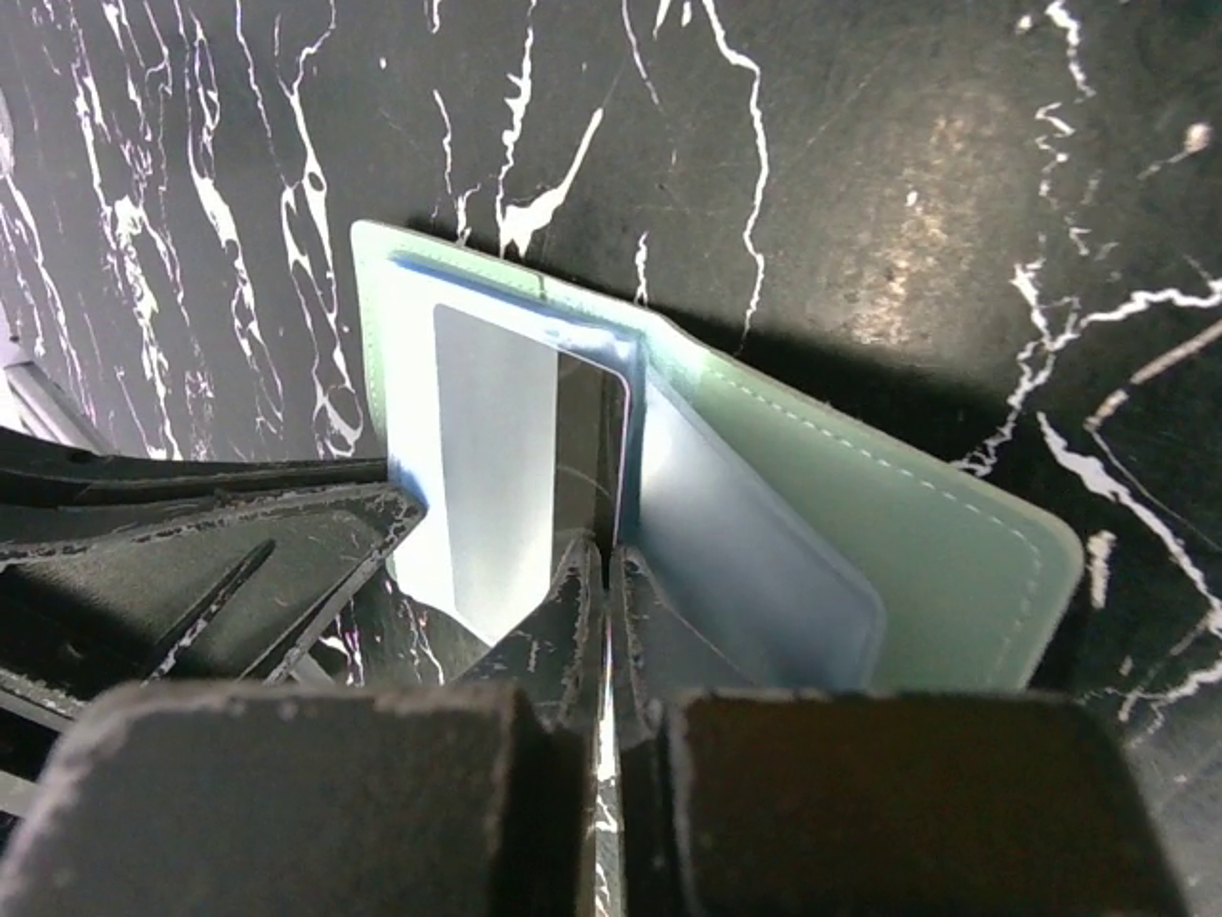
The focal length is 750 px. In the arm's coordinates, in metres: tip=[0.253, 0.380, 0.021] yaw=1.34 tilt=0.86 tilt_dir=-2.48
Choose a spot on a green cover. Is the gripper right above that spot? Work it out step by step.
Green cover: pixel (974, 572)
Spot straight below the gripper: (638, 548)
Offset right in the image ≈ 0.065 m
Offset up in the image ≈ 0.018 m, ignoring height (the point only appears below the landing spot because of the viewpoint)
Image right, in the arm's axes = (cos(yaw), sin(yaw)) = (cos(1.34), sin(1.34)) = (0.229, 0.973)
Image up, in the arm's axes = (-sin(yaw), cos(yaw)) = (-0.973, 0.229)
Move = offset right * image right + offset up * image up = 0.065 * (0.229, 0.973) + 0.018 * (-0.973, 0.229) = (-0.003, 0.067) m
New position = tip + move = (0.253, 0.380) + (-0.003, 0.067) = (0.250, 0.447) m
Distance to move = sqrt((-0.003)^2 + 0.067^2) = 0.067 m
Lined up (within 0.02 m)? 0.067 >= 0.02, so no
